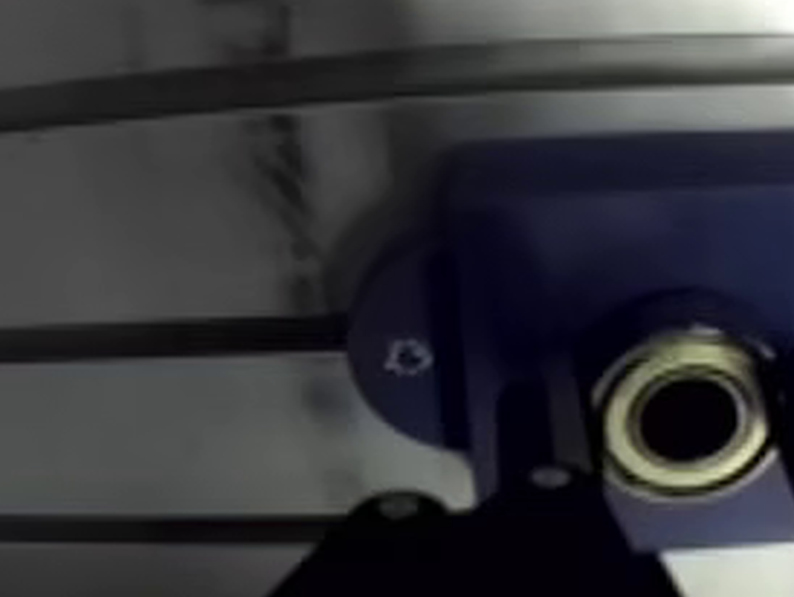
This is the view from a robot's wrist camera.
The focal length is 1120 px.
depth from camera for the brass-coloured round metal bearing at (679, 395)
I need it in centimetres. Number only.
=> 17.8
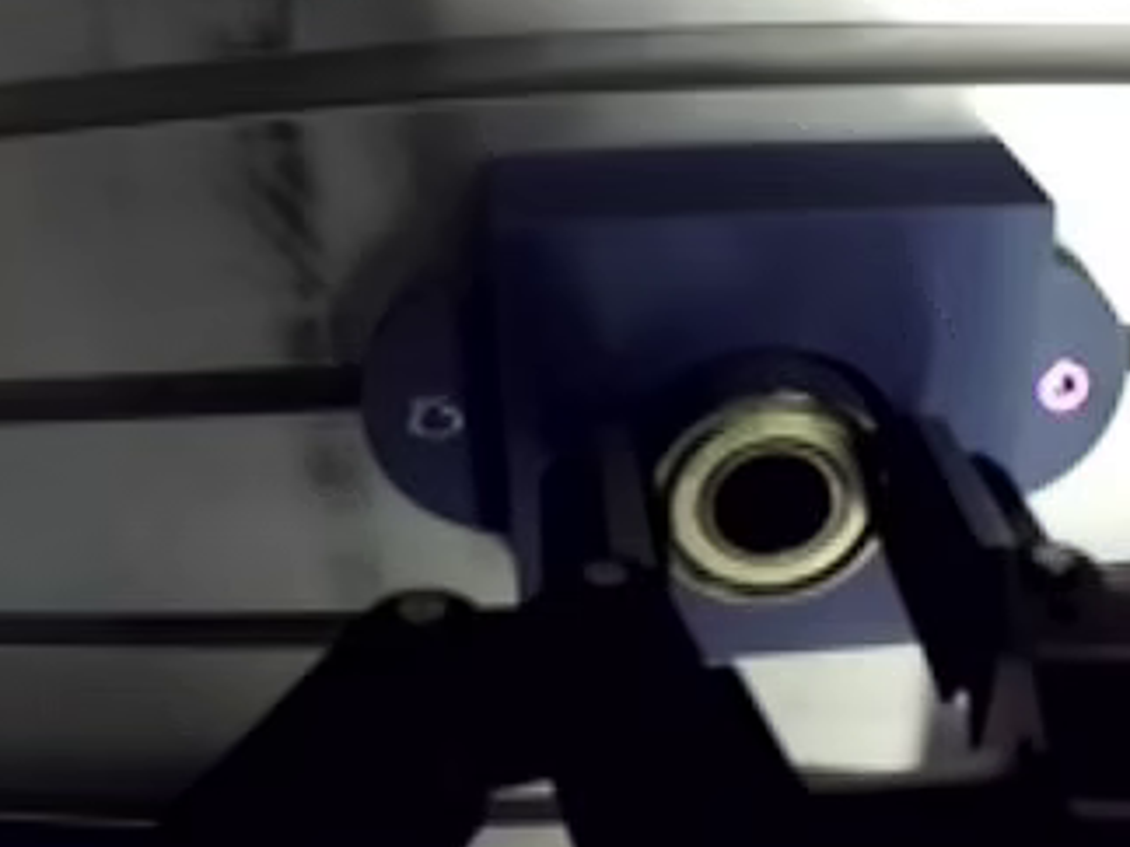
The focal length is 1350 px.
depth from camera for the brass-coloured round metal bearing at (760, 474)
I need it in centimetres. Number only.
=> 17.8
